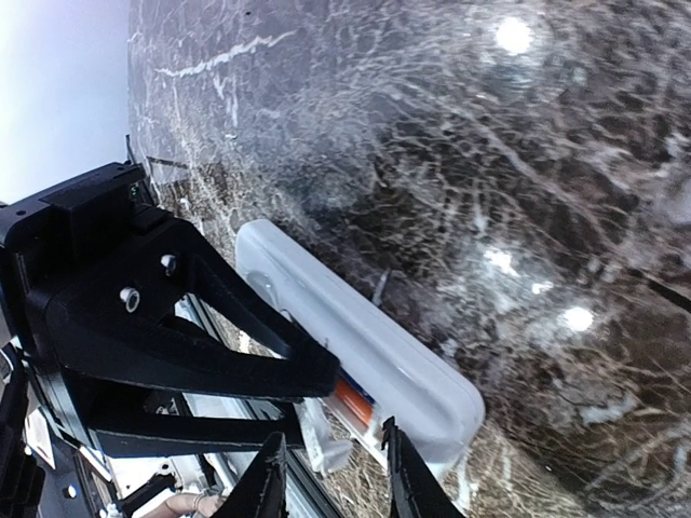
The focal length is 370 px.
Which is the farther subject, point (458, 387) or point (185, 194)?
point (185, 194)

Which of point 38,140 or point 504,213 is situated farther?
point 38,140

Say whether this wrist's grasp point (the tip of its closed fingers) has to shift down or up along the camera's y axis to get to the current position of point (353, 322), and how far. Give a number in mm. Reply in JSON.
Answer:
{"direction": "up", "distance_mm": 33}

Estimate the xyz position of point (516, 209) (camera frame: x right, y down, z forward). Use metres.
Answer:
(0.041, -0.011, 0.076)

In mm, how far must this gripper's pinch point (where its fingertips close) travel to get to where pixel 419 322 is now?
45

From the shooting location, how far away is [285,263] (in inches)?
5.42

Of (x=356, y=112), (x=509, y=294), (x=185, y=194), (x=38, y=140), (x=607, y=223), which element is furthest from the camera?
(x=38, y=140)

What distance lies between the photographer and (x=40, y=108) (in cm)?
46.3

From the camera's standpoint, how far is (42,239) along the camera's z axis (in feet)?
0.267

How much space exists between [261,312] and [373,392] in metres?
0.043

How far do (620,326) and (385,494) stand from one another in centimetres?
14.1

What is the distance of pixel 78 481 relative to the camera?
2.938 metres

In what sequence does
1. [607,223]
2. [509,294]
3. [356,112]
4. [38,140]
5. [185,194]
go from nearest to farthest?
[607,223] → [509,294] → [356,112] → [185,194] → [38,140]

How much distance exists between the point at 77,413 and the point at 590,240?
147mm

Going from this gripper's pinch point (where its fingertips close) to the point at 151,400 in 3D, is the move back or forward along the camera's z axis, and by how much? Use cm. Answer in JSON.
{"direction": "forward", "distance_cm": 2.0}

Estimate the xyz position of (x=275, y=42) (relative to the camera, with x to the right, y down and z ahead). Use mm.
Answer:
(-25, -90, 134)

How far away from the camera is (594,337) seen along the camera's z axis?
6.6 cm

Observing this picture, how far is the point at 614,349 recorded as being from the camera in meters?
0.062

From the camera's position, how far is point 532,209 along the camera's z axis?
2.85 inches

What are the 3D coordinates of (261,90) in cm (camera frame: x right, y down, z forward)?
(-3.3, -7.6, 15.3)

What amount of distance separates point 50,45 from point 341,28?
62.8 cm

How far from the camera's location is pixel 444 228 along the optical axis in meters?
0.094

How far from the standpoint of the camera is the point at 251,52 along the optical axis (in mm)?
152

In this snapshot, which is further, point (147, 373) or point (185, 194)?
point (185, 194)

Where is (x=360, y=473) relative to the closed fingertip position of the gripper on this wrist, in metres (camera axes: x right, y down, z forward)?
(0.012, 0.058, 0.075)

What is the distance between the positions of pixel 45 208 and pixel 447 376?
0.392ft

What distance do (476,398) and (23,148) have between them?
2.473ft
